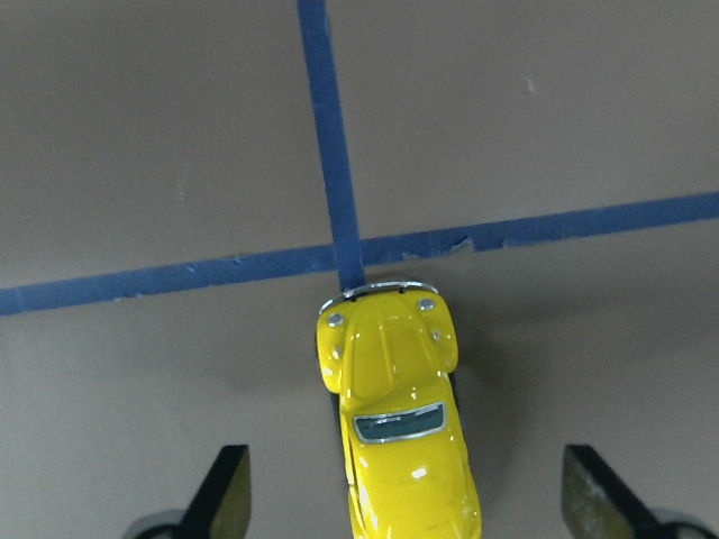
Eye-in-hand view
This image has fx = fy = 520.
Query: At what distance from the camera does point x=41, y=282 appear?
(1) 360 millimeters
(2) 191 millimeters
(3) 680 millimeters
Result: 2
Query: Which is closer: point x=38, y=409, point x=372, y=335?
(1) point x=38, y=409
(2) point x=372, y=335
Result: 2
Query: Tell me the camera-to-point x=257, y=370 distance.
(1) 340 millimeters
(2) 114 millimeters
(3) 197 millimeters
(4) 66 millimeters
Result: 3
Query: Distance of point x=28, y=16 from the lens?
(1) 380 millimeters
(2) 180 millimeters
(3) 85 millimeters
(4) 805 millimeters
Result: 2
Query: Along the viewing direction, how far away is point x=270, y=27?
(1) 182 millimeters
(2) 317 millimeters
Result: 1
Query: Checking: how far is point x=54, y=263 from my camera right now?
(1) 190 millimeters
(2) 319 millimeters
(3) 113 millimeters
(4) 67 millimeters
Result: 1
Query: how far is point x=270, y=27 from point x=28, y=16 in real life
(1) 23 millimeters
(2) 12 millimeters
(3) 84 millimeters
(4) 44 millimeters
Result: 3
